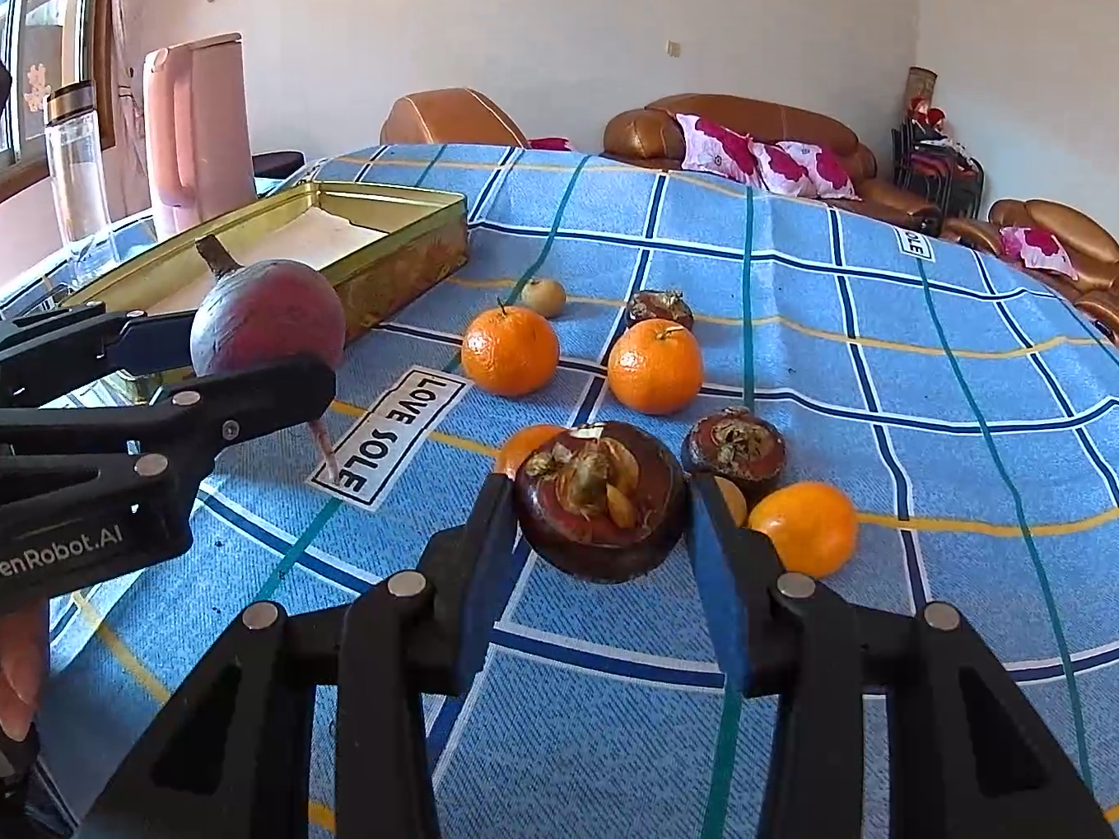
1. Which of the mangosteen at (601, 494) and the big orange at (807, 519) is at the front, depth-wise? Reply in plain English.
That's the mangosteen.
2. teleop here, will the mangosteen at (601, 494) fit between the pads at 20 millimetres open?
No
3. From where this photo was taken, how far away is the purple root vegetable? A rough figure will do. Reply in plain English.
I'd say 116 millimetres.
